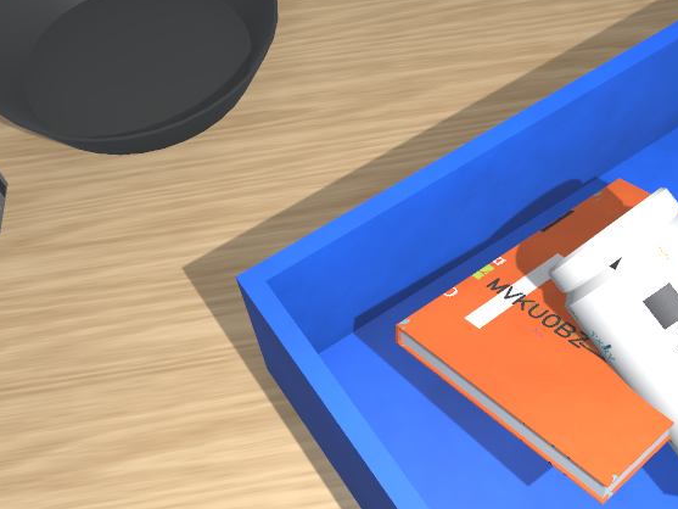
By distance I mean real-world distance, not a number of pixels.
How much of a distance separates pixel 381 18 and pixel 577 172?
0.235 meters

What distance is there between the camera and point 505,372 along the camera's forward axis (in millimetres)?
401

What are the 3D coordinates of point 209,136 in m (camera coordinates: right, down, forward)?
(-0.100, -0.091, 0.639)

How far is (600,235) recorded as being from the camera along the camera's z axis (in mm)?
372

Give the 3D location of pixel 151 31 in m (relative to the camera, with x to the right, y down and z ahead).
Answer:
(-0.158, -0.188, 0.699)

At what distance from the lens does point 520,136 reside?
47.6 centimetres

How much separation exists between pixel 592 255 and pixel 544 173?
0.553ft

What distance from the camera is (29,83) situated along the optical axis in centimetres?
67.5

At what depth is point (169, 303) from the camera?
0.564m

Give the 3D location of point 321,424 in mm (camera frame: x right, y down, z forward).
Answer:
(-9, 91, 439)

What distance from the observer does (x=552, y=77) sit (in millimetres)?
650

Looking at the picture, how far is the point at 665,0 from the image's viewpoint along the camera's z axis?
689mm

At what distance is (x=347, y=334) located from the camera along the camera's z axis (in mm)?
537

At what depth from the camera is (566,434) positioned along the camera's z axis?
371mm
